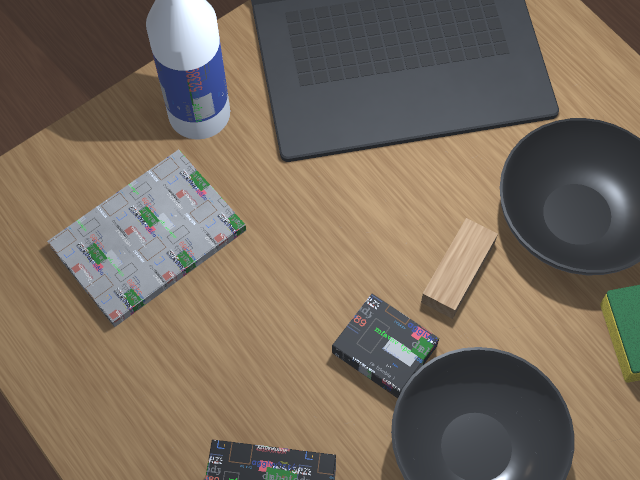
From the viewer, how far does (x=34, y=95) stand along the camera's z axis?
7.199ft

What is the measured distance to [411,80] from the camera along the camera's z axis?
139.2 cm

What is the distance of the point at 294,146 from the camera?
4.445 ft

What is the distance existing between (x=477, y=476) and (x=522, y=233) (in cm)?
28.2

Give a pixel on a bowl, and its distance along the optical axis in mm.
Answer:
(575,195), 1334 mm

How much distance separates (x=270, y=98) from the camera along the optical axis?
1.384 m

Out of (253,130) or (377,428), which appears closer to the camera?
(377,428)

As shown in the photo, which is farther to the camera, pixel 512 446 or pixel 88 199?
pixel 88 199

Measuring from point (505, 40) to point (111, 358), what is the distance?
0.619 m

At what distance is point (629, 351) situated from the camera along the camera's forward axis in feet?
3.990

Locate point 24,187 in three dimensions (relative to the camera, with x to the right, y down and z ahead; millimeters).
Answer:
(-351, -62, 1348)

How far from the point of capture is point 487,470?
1198 mm

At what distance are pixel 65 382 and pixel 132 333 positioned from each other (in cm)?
9.0

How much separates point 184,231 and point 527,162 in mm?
407

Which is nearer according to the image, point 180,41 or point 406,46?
point 180,41

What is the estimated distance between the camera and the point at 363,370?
1234mm

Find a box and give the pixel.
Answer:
(384, 345)

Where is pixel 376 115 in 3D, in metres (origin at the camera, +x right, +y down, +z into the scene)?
(0.068, -0.150, 1.372)

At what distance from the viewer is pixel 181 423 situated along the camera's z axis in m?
1.226
